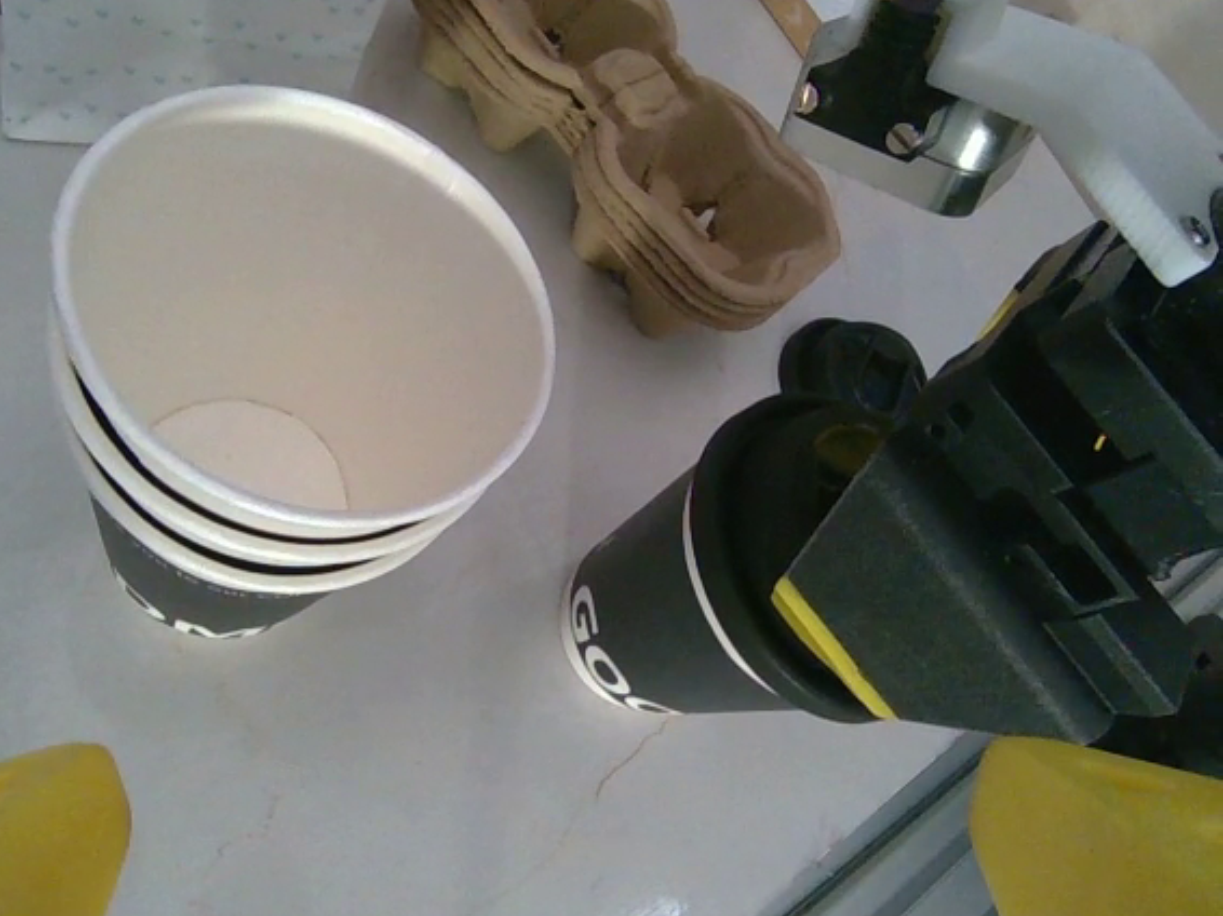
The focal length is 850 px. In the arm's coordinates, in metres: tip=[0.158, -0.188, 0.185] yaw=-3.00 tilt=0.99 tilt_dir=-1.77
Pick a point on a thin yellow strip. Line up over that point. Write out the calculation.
Thin yellow strip: at (817, 629)
Going straight down, the gripper lands at: (262, 847)
Gap right in the picture ≈ 0.078 m
Gap up in the picture ≈ 0.034 m
Picture right, in the arm's axes = (cos(yaw), sin(yaw)) = (cos(-3.00), sin(-3.00)) = (-0.990, -0.141)
Picture up, in the arm's axes = (-sin(yaw), cos(yaw)) = (0.141, -0.990)
Move = gap right * picture right + gap up * picture up = 0.078 * (-0.990, -0.141) + 0.034 * (0.141, -0.990) = (-0.072, -0.045) m
Goal = tip + move = (0.158, -0.188) + (-0.072, -0.045) = (0.086, -0.233) m
Length of the move = sqrt((-0.072)^2 + (-0.045)^2) = 0.085 m
Lined up to begin with (within 0.02 m)? 0.085 >= 0.02, so no
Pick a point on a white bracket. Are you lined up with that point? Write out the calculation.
White bracket: at (1062, 85)
Going straight down, the gripper lands at: (262, 847)
Gap right in the picture ≈ 0.073 m
Gap up in the picture ≈ 0.103 m
Picture right, in the arm's axes = (cos(yaw), sin(yaw)) = (cos(-3.00), sin(-3.00)) = (-0.990, -0.141)
Picture up, in the arm's axes = (-sin(yaw), cos(yaw)) = (0.141, -0.990)
Move = gap right * picture right + gap up * picture up = 0.073 * (-0.990, -0.141) + 0.103 * (0.141, -0.990) = (-0.058, -0.112) m
Goal = tip + move = (0.158, -0.188) + (-0.058, -0.112) = (0.100, -0.300) m
Length of the move = sqrt((-0.058)^2 + (-0.112)^2) = 0.126 m
Lined up (within 0.02 m)? 0.126 >= 0.02, so no
